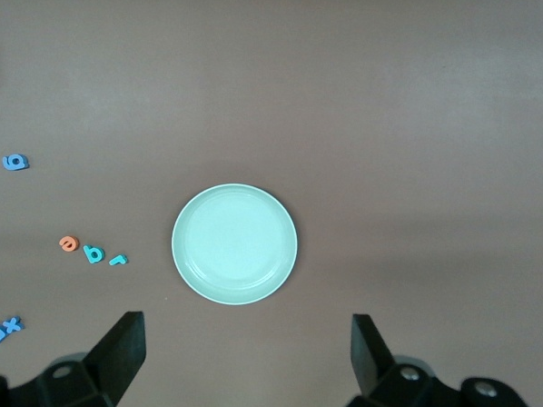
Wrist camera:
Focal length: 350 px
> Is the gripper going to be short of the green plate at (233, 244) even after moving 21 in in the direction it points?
No.
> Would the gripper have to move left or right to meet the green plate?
Looks like left.
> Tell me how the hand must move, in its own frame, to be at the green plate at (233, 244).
Shift 2.0 in left, 2.8 in down and 16.0 in forward.
